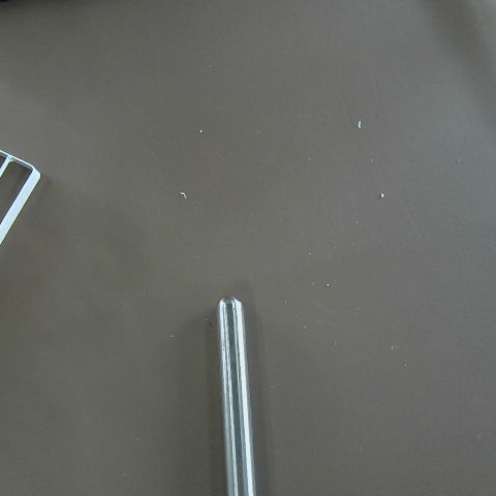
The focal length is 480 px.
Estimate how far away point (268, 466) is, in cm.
37.8
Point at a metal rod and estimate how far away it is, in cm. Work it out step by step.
Pixel: (236, 402)
Endpoints: (222, 397), (249, 396)
Size in the image = √((249 − 222)² + (397 − 396)²) = 27 px
Actual size ≈ 2.2 cm
Distance from the camera = focal length × actual size ÷ size in the image = 480 × 2.2 ÷ 27 = 39.1 cm
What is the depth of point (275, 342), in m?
0.40
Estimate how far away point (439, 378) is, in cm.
39.7
